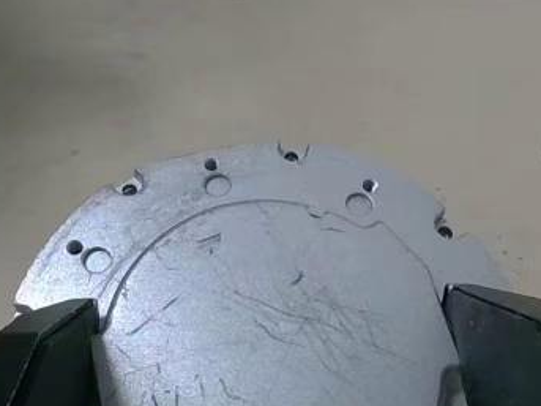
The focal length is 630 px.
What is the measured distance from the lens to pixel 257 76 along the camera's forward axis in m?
0.15

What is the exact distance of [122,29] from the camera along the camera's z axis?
0.16m

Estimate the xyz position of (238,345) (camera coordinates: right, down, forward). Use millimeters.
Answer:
(-5, 22, 94)

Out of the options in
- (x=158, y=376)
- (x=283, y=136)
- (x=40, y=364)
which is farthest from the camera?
(x=283, y=136)

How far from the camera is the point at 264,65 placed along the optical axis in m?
0.16

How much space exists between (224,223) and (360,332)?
0.092 feet

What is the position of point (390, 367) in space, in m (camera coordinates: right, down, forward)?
(0.018, 0.025, 0.095)

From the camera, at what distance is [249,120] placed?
0.15 metres

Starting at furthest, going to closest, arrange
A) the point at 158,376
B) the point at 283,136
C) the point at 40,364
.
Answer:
1. the point at 283,136
2. the point at 158,376
3. the point at 40,364

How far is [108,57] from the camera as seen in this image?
0.507 ft

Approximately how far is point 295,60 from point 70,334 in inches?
3.81

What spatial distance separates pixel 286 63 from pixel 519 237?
0.07 metres

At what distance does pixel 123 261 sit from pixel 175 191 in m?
0.01

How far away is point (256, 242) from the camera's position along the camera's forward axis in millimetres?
103

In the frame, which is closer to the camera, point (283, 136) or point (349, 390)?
point (349, 390)

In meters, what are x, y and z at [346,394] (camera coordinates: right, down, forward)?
(0.011, 0.028, 0.091)

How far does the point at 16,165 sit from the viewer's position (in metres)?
0.14

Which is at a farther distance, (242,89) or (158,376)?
(242,89)

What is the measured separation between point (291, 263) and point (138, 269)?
0.03 m

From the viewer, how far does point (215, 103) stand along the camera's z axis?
151 millimetres

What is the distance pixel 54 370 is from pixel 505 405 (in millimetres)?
60

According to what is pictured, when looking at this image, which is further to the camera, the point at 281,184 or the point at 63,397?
the point at 281,184

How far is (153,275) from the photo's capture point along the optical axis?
9.9cm
